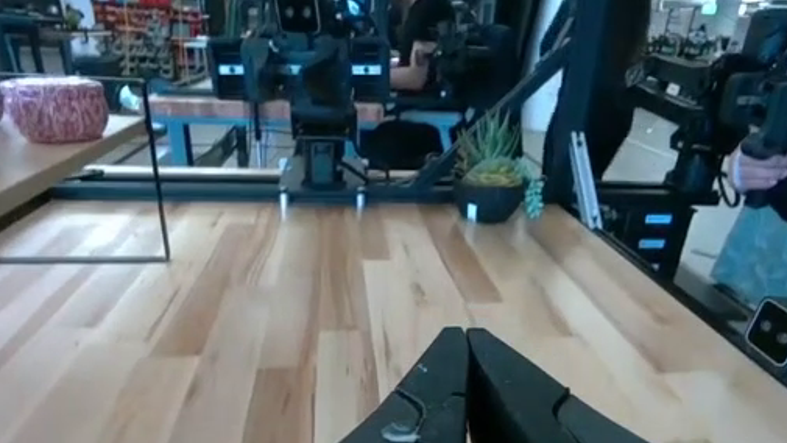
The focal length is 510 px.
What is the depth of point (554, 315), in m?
0.479
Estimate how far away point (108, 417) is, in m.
0.324
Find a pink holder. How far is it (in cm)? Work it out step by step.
Pixel: (56, 105)
Edge pixels: (54, 77), (54, 142)
Size in pixels = 142 - 77 = 65 px
Real size ~ 4.6 cm
Distance from the camera = focal length * real size / size in pixels = 510 * 4.6 / 65 = 36.1 cm
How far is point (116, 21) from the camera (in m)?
4.105
